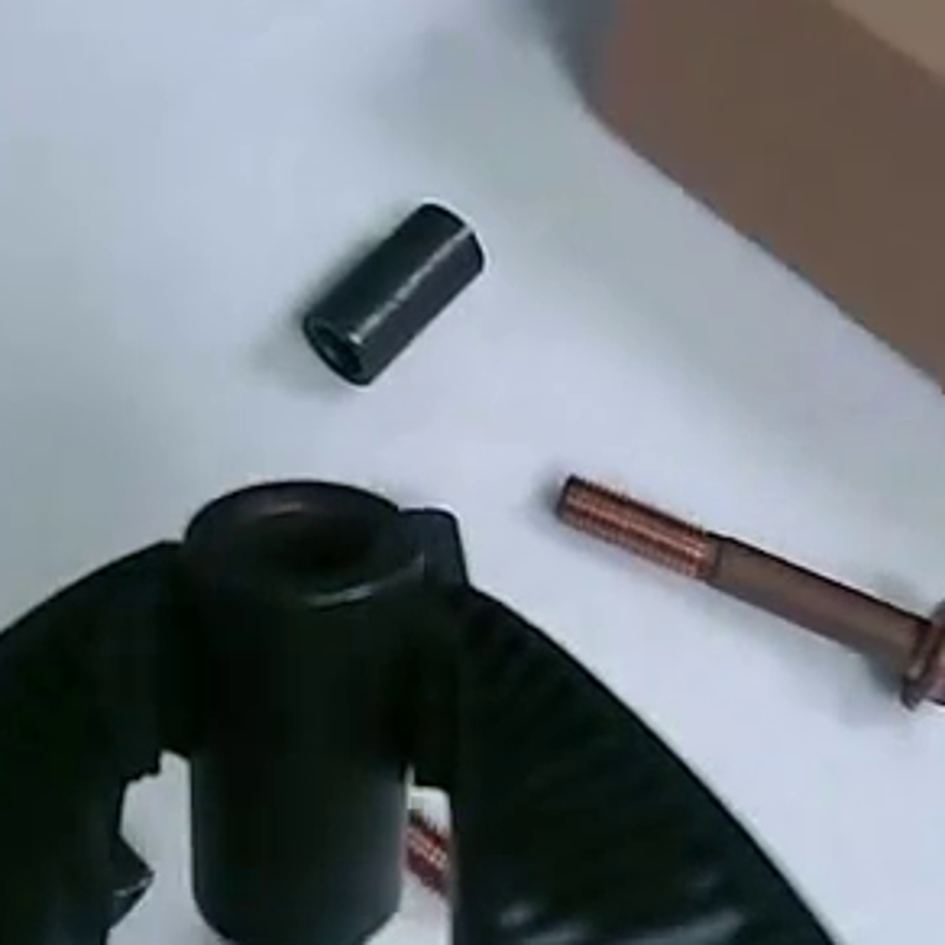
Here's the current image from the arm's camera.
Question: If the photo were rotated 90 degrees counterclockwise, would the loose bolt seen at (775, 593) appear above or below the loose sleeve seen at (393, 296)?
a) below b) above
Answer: b)

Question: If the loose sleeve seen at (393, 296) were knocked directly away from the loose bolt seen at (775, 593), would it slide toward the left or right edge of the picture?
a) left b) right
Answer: a)

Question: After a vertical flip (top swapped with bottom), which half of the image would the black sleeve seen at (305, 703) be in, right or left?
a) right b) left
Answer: b)

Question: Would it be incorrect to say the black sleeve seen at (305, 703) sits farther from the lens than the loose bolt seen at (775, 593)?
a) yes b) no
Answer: a)

